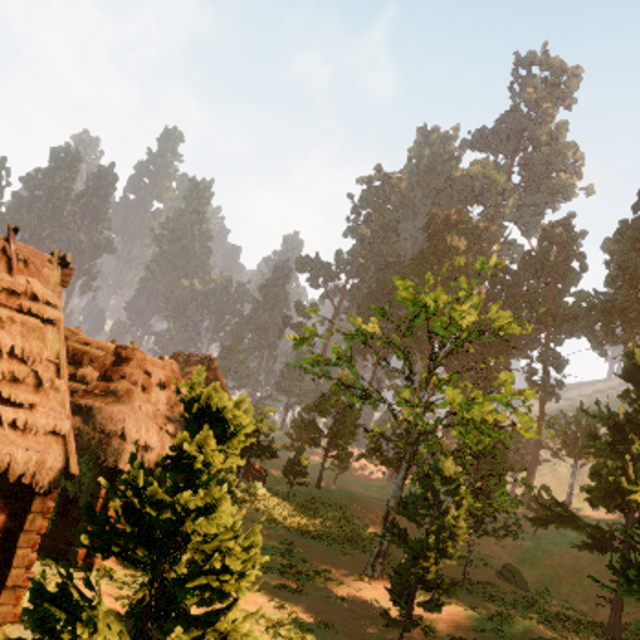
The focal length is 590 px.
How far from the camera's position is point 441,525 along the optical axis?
19882 millimetres

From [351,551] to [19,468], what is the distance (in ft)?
69.3

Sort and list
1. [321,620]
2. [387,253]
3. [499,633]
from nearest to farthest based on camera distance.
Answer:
1. [321,620]
2. [499,633]
3. [387,253]

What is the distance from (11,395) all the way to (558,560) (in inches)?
1389

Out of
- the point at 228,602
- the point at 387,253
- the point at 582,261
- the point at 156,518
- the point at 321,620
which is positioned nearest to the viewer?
the point at 228,602

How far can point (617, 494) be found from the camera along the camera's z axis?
2657cm

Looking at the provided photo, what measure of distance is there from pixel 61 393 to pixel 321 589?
14046 mm

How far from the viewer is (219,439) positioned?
8.35 metres

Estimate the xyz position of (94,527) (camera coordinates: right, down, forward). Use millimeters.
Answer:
(-2803, 2593, 7126)

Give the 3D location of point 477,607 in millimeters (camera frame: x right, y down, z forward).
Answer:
(6464, 11914, 23648)

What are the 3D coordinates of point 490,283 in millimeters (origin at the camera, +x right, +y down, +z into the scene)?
(18021, -3646, 62691)

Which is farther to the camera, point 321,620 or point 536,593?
point 536,593

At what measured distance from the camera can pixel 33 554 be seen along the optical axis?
1198 centimetres

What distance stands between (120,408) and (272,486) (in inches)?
984

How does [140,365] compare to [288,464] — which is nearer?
[140,365]

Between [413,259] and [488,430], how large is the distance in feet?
133

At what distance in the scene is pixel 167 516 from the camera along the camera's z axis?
23.8ft

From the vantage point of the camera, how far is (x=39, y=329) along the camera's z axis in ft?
44.4

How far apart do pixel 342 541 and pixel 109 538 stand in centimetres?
2536

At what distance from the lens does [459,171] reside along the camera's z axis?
73.6 metres

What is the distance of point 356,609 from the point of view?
2099 centimetres

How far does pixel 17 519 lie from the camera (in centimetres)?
1169

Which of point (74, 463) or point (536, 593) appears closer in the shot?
point (74, 463)
